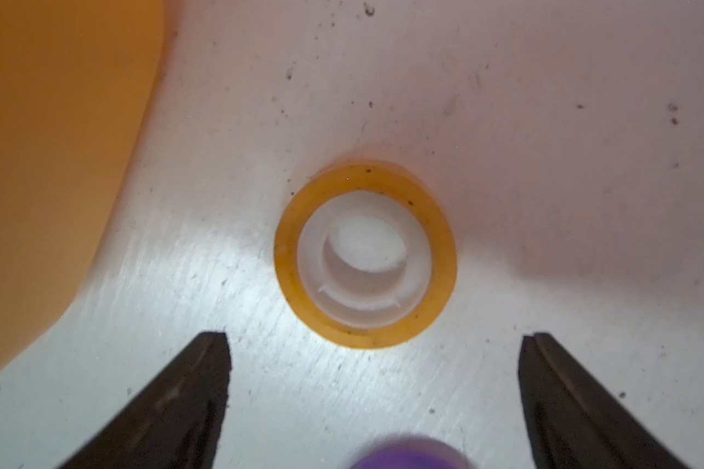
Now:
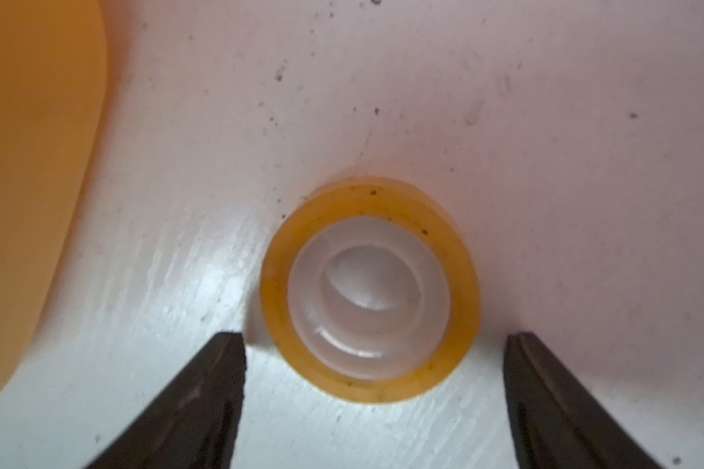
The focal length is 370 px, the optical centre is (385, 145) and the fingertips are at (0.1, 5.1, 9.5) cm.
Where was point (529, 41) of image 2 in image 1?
[495, 46]
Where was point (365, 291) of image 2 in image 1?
[362, 255]
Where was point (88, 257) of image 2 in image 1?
[124, 231]
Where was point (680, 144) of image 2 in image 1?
[618, 129]
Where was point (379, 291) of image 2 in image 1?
[373, 254]
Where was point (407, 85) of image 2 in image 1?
[395, 82]
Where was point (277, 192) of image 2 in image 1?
[287, 173]
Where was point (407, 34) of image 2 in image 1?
[395, 40]
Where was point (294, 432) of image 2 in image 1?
[302, 380]
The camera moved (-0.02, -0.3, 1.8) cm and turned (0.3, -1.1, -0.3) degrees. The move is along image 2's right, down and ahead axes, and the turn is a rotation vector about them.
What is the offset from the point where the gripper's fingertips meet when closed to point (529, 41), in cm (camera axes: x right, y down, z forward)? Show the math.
Match in image 1: (495, 46)
Lens distortion: small
Without the rotation = (495, 46) rotated by (-0.3, 1.1, 0.3) degrees = (503, 48)
Disparity in x = 503 - 529 = -26 px
Pixels from centre = 503 - 385 = 118 px
Depth = (focal length * move right - pixels from centre * move ahead) / disparity = (370 * (-0.02) - 118 * 1.8) / (-26) = (-7.4 - 212.4) / (-26) = -219.8 / (-26) = 8.5 cm
Right of the camera ≈ 3.3 cm
Down from the camera ≈ -2.2 cm
From the fingertips = (right, down, depth) - fingertips = (3.3, -2.2, 8.5) - (0.1, 5.1, 9.5) = (3.2, -7.3, -1.0) cm
Would closing now pinch that exact spot? no
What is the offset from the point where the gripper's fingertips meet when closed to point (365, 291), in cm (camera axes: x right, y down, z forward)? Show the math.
Match in image 1: (362, 255)
Lens distortion: small
Without the rotation = (362, 255) rotated by (-0.3, 1.1, 0.3) degrees = (369, 257)
Disparity in y = 257 - 291 = -34 px
Pixels from centre = 257 - 145 = 112 px
Depth = (focal length * move down - pixels from centre * move ahead) / disparity = (370 * (-0.3) - 112 * 1.8) / (-34) = (-111 - 201.6) / (-34) = -312.6 / (-34) = 9.2 cm
Right of the camera ≈ -0.5 cm
Down from the camera ≈ 3.4 cm
From the fingertips = (right, down, depth) - fingertips = (-0.5, 3.4, 9.2) - (0.1, 5.1, 9.5) = (-0.6, -1.7, -0.3) cm
Would closing now pinch that exact spot? maybe
